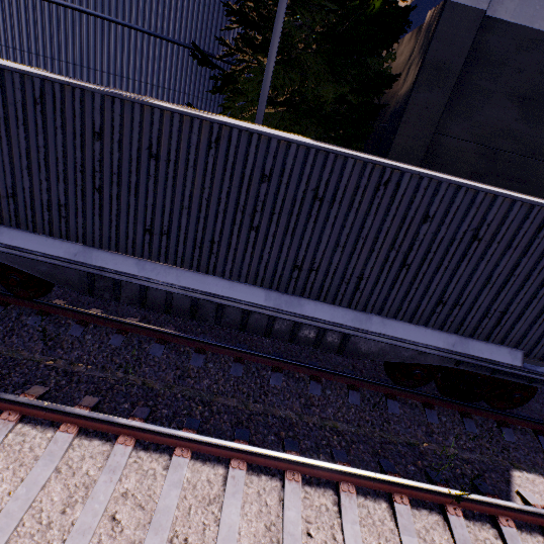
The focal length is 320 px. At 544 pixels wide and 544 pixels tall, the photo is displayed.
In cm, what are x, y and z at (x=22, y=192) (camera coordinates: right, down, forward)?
(-401, -127, 509)

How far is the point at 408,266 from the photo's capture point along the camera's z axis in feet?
17.4

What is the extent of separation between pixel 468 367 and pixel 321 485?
11.4ft

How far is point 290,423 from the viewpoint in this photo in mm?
5444

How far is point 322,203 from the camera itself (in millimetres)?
4966

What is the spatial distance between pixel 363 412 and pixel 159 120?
594cm

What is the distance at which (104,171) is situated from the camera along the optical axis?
193 inches

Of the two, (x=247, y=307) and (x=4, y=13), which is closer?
(x=247, y=307)

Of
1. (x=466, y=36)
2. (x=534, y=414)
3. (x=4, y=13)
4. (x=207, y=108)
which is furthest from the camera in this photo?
(x=207, y=108)

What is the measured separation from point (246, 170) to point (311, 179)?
98 cm

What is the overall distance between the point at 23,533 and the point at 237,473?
2329 millimetres

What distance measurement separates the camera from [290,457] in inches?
174

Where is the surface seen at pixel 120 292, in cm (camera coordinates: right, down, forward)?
(-269, 37, 564)

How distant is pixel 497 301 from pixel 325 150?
12.6 ft

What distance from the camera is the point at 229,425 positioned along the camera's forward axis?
5008mm

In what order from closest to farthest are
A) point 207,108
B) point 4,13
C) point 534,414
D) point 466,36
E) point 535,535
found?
point 535,535, point 534,414, point 466,36, point 4,13, point 207,108

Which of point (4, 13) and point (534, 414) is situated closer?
point (534, 414)

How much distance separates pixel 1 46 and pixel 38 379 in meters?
9.71

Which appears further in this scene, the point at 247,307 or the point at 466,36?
the point at 466,36

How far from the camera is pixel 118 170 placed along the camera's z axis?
487cm

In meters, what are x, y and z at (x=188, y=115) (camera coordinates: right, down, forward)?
(-1.17, -2.17, 4.51)

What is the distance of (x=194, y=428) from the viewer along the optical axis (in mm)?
4648

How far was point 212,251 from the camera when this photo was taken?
17.5 ft
